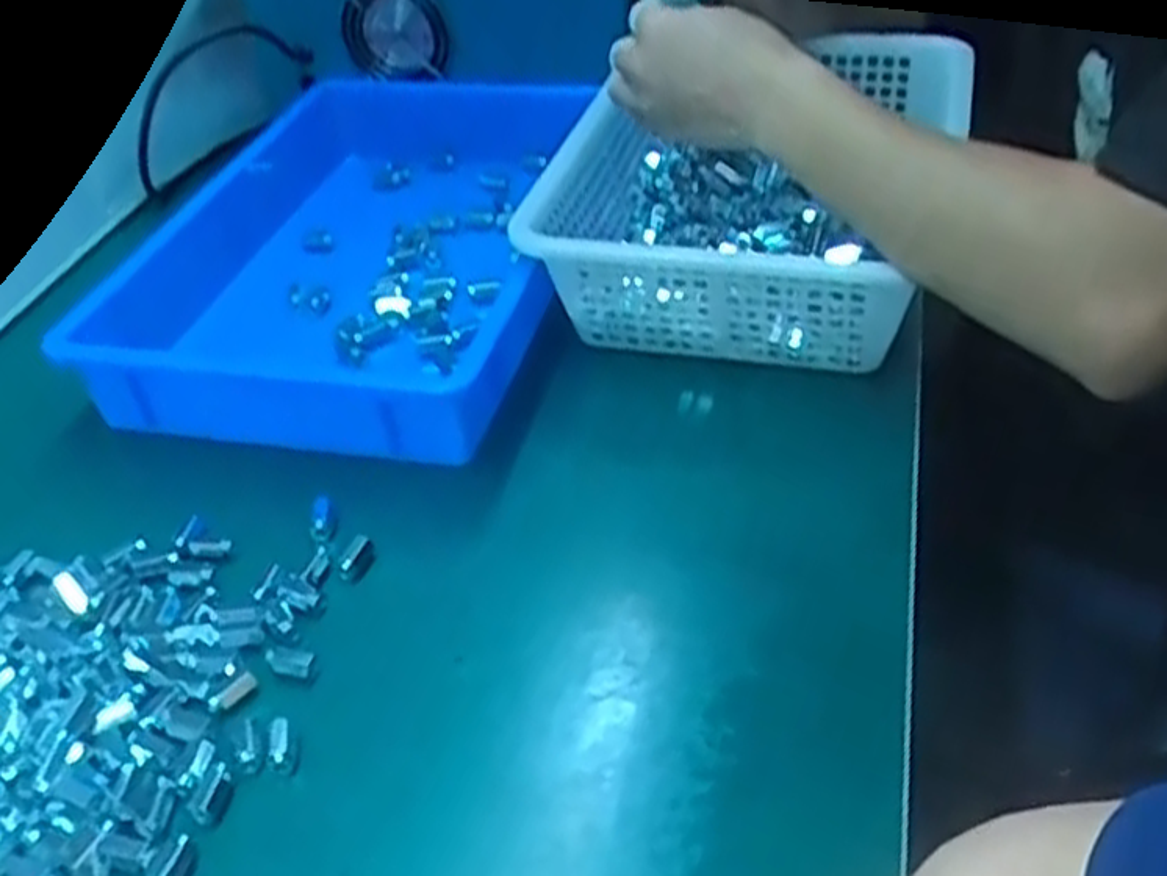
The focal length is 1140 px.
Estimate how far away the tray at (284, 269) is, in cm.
71.4
